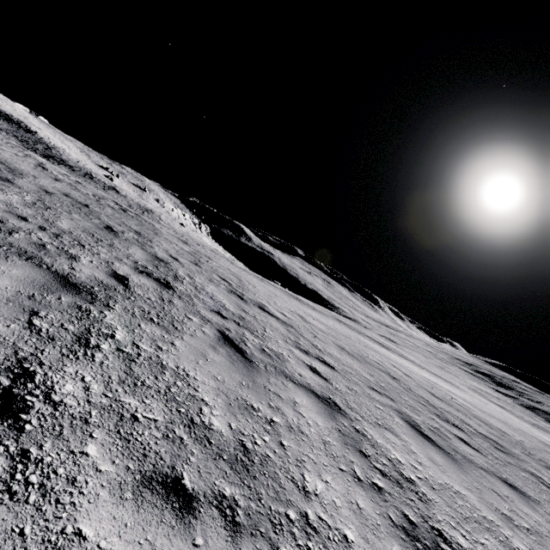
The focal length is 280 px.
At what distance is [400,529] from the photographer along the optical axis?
2.58 metres

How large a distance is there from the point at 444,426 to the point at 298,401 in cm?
505

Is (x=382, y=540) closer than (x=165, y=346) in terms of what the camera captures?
Yes

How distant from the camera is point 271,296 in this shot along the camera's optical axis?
12922 mm

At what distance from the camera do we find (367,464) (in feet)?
10.9

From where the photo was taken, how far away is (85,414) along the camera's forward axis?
203cm

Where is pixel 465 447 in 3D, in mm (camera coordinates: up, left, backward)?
(-3745, -4137, -5977)

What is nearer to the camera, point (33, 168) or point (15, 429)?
point (15, 429)

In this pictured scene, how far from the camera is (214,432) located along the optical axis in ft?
8.29

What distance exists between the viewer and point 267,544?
1.81m

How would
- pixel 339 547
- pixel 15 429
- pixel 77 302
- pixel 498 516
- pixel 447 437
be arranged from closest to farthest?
pixel 15 429
pixel 339 547
pixel 77 302
pixel 498 516
pixel 447 437

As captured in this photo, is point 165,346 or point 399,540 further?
point 165,346

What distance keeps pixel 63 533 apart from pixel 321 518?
71.7 inches

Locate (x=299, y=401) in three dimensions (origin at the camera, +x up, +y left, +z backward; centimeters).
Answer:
(-182, -35, -396)

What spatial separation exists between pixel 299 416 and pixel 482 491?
3.36 m

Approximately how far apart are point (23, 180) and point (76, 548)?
1013 centimetres

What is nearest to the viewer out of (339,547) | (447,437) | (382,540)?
(339,547)

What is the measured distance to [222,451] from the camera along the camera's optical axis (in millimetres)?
2361

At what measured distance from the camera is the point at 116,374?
259 centimetres

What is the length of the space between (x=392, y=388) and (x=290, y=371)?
14.3 ft

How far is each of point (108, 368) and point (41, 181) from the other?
9.75 meters

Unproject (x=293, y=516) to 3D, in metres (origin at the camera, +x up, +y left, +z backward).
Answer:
(-1.86, -0.14, -2.12)

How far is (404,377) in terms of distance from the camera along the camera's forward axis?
34.3ft
